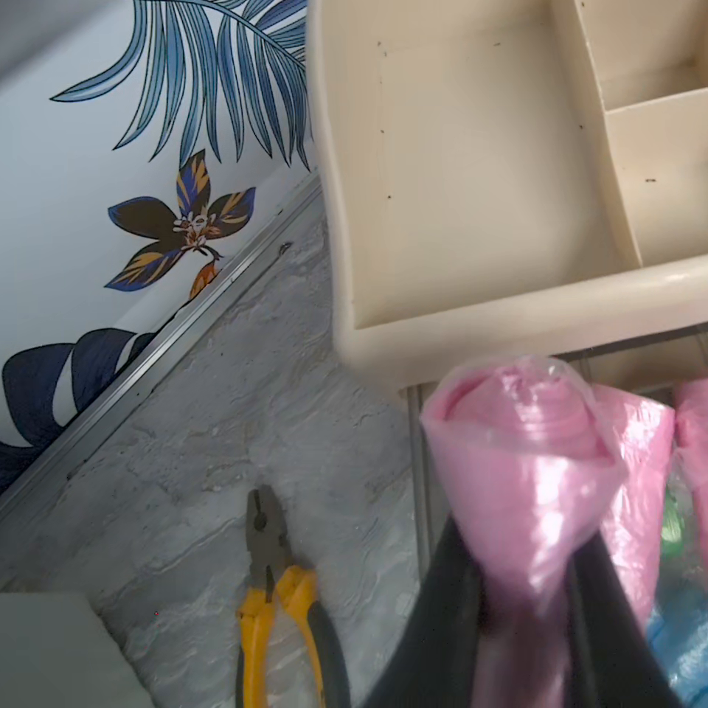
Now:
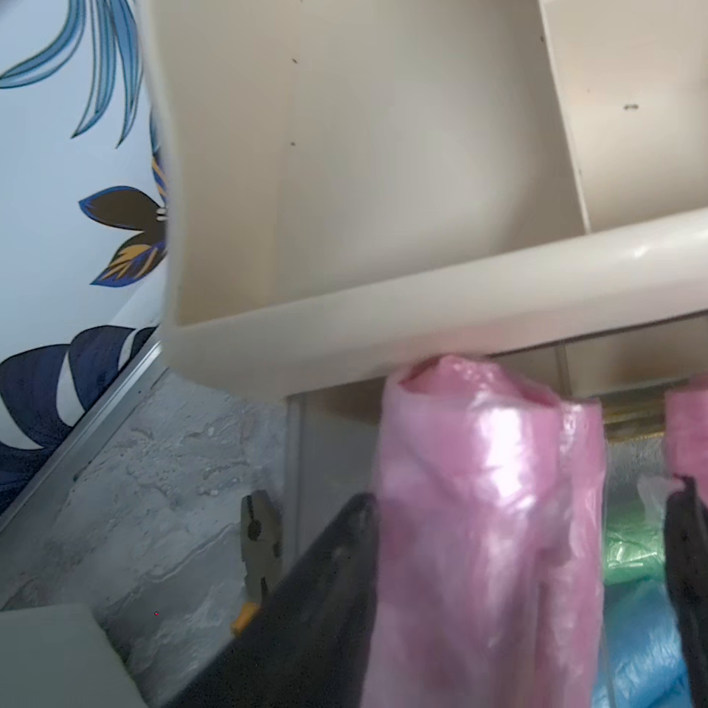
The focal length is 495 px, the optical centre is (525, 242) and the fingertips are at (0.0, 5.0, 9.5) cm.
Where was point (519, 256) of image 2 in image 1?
[593, 282]
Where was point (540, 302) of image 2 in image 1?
[605, 313]
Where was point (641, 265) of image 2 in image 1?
[674, 285]
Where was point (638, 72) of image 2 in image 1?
[655, 157]
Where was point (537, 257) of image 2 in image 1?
[604, 282]
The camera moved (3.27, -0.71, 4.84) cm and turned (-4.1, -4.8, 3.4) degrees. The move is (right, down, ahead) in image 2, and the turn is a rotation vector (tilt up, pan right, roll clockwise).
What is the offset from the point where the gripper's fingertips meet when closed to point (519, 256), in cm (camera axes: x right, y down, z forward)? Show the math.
In image 1: (593, 282)
Lens distortion: small
Without the rotation = (593, 282) rotated by (4.1, 4.8, -3.4) degrees = (637, 241)
Shift in x = 637 - 519 = 118 px
Pixels from centre = 637 - 525 = 112 px
Depth = (focal length × move right - pixels from centre × move ahead) / shift = (495 × 3.27 - 112 × 4.84) / 118 = (1618.65 - 542.08) / 118 = 1076.57 / 118 = 9.1 cm
Right of the camera = (x - centre x) × depth / focal length = (519 - 525) × 9.1 / 495 = -0.1 cm
Down from the camera = (y - centre y) × depth / focal length = (256 - 242) × 9.1 / 495 = 0.3 cm
Offset = (right, down, depth) - fingertips = (-0.1, 0.3, 9.1) - (0.0, 5.0, 9.5) = (-0.1, -4.7, -0.4) cm
If I closed now, would that point be between the fingertips? no
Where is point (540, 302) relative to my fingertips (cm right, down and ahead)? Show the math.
In image 1: (605, 313)
Lens distortion: small
Without the rotation = (605, 313) rotated by (4.1, 4.8, -3.4) degrees = (651, 272)
Shift in x = 651 - 540 = 111 px
Pixels from centre = 651 - 525 = 126 px
Depth = (focal length × move right - pixels from centre × move ahead) / shift = (495 × 3.27 - 126 × 4.84) / 111 = (1618.65 - 609.84) / 111 = 1008.81 / 111 = 9.1 cm
Right of the camera = (x - centre x) × depth / focal length = (540 - 525) × 9.1 / 495 = 0.3 cm
Down from the camera = (y - centre y) × depth / focal length = (302 - 242) × 9.1 / 495 = 1.1 cm
Offset = (right, down, depth) - fingertips = (0.3, 1.1, 9.1) - (0.0, 5.0, 9.5) = (0.3, -3.9, -0.4) cm
If I closed now, would that point be between the fingertips? no
